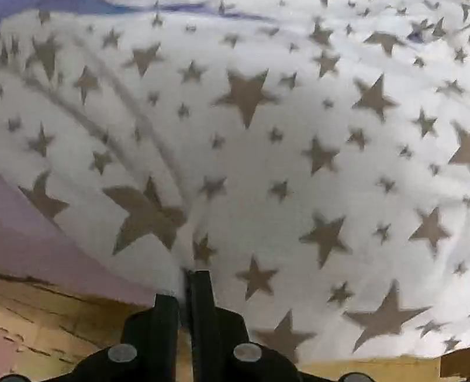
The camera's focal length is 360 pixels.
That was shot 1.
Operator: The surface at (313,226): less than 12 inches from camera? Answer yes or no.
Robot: yes
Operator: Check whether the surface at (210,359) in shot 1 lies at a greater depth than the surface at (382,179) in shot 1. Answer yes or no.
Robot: no
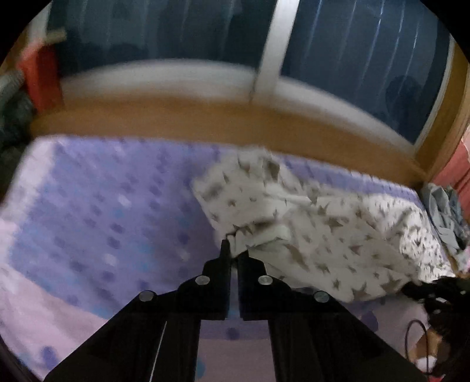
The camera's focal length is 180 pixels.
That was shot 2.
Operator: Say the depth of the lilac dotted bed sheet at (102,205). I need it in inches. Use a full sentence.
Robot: The camera's distance to the lilac dotted bed sheet at (102,205) comes out to 7.5 inches.
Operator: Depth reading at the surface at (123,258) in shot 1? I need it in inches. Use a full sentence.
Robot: From the look of it, the surface at (123,258) in shot 1 is 5.4 inches from the camera.
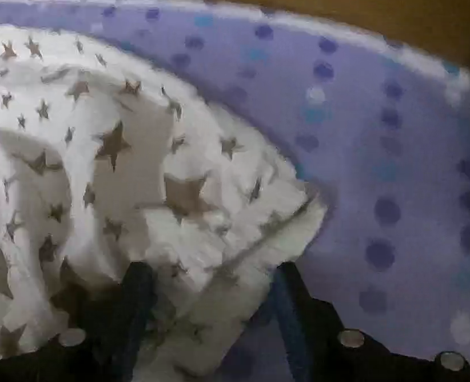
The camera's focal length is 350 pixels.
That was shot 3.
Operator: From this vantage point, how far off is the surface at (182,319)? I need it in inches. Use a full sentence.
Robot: The distance between the lens and the surface at (182,319) is 4.6 inches.
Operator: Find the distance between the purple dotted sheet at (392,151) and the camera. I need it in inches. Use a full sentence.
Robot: In this image, the depth of the purple dotted sheet at (392,151) is roughly 6.3 inches.
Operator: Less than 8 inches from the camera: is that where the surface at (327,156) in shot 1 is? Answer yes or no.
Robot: yes
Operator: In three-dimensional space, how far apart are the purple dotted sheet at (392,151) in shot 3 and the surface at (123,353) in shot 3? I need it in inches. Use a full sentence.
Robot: Measured in 3D, the distance from the purple dotted sheet at (392,151) in shot 3 to the surface at (123,353) in shot 3 is 5.7 inches.
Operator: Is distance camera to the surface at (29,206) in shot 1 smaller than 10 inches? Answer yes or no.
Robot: yes
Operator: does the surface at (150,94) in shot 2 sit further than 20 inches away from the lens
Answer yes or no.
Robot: no
